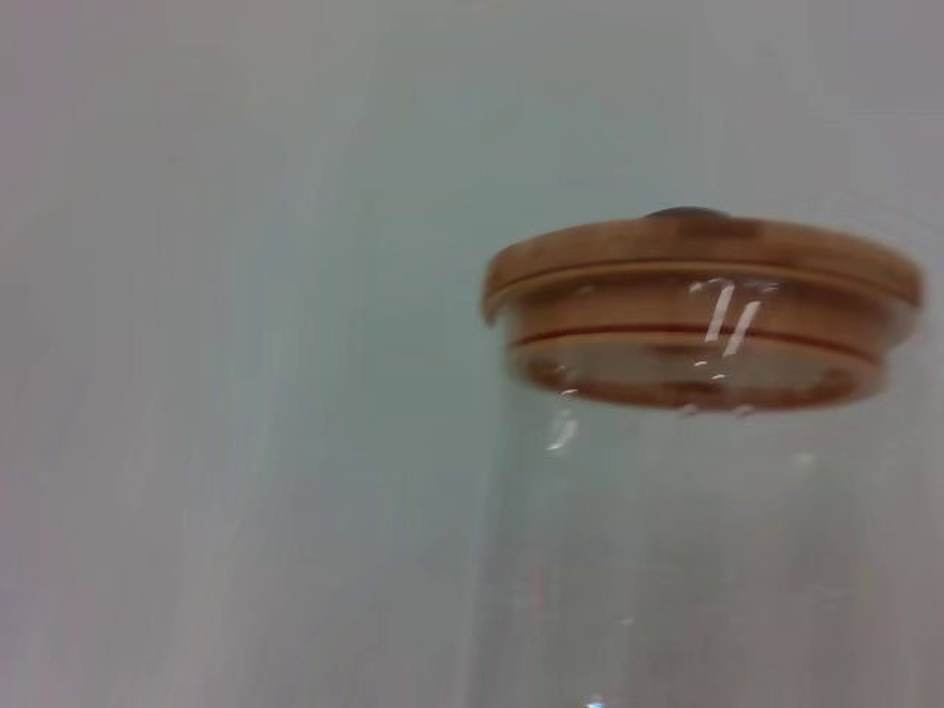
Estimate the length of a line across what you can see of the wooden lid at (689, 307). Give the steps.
Actual span: about 14.4 cm
Opposite edges: (484, 300), (913, 315)
Span in pixels = sqrt((913 - 484)^2 + (315 - 300)^2) = 429 px
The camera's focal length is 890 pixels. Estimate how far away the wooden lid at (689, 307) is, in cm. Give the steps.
Depth = focal length * actual span / span in pixels = 890 * 14.4 / 429 = 29.9 cm
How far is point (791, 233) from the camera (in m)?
0.268
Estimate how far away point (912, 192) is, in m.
0.429
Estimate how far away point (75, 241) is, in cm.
43.7
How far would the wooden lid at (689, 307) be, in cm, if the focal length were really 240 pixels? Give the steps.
Depth = focal length * actual span / span in pixels = 240 * 14.4 / 429 = 8.1 cm
